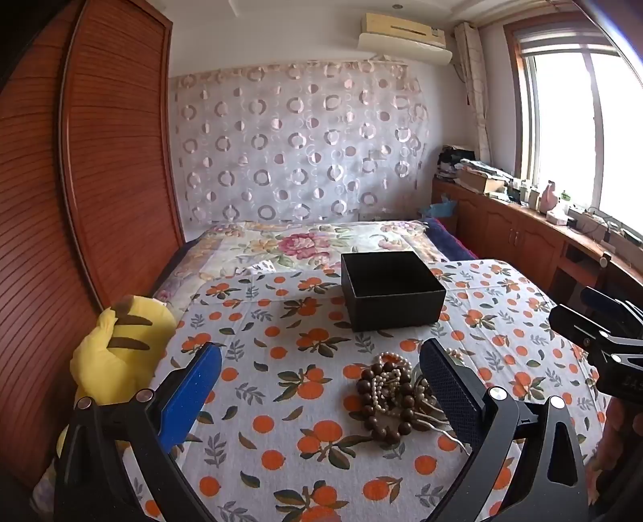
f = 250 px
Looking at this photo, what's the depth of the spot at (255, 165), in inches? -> 76 inches.
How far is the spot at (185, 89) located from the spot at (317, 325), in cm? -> 238 centimeters.
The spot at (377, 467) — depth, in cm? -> 16 centimeters.
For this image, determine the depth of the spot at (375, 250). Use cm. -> 120 centimeters.
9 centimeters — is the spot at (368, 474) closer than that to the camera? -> Nope.
